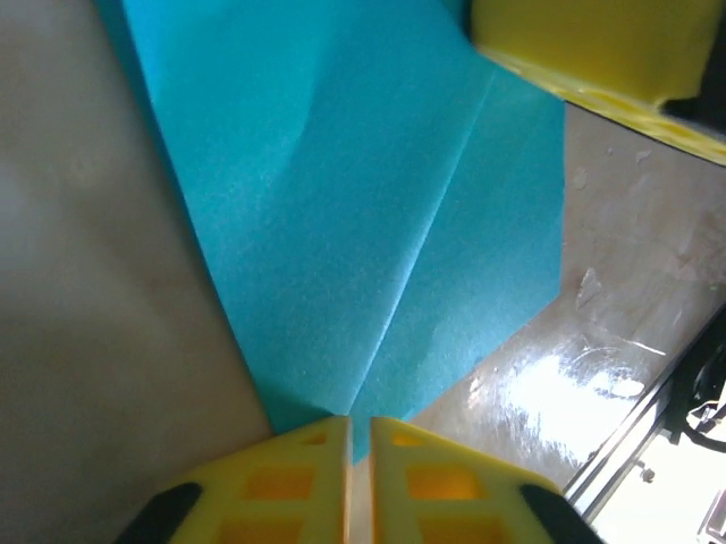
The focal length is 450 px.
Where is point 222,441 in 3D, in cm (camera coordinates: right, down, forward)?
(-2.3, 2.8, 7.6)

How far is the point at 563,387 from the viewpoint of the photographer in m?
0.163

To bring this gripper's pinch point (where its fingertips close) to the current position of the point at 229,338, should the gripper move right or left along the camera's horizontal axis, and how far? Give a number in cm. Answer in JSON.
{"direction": "left", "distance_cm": 2.1}

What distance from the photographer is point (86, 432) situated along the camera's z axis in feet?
0.202

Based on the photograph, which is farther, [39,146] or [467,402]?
[467,402]

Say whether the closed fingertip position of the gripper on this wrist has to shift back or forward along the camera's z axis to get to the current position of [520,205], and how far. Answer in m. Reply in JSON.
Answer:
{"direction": "forward", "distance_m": 0.018}

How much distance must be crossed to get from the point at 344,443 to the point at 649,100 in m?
0.070

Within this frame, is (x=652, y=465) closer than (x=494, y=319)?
No

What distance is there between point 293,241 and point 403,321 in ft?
0.111

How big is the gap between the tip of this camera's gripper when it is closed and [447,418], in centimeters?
3.5

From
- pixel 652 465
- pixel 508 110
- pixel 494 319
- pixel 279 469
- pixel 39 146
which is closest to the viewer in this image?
pixel 39 146

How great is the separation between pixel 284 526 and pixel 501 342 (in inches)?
3.33

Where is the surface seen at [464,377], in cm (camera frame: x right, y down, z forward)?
(2.9, 2.7, 11.9)

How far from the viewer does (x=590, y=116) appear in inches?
4.72

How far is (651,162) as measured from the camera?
15.4 centimetres

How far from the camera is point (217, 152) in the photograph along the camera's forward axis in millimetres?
62

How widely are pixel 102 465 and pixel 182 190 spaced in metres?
0.042

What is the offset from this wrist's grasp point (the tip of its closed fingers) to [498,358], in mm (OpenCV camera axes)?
(40, -11, 33)

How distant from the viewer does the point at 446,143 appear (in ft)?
0.291

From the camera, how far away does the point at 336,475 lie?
0.067m

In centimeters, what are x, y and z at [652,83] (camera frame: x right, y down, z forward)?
(4.1, -2.6, 6.1)

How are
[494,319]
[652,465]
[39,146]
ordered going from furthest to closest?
[652,465] > [494,319] > [39,146]

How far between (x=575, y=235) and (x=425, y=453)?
0.092m

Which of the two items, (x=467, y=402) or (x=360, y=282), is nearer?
(x=360, y=282)

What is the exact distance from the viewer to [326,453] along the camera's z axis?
0.074 meters

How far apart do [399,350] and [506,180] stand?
0.155 feet

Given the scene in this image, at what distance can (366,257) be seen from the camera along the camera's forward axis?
0.085 metres
